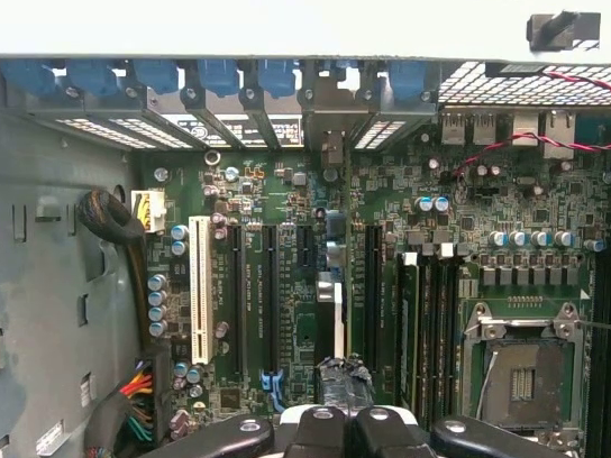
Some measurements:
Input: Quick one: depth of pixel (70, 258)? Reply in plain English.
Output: The distance from the camera to pixel (70, 258) is 8 in.
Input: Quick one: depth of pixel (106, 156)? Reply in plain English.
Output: The distance from the camera to pixel (106, 156) is 9 in.
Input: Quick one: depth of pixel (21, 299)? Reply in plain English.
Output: The distance from the camera to pixel (21, 299) is 7 in.
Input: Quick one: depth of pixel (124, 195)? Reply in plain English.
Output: The distance from the camera to pixel (124, 195) is 10 in.
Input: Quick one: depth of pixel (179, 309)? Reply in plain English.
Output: The distance from the camera to pixel (179, 309) is 11 in.
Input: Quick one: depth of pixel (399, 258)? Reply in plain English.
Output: The distance from the camera to pixel (399, 258) is 10 in.
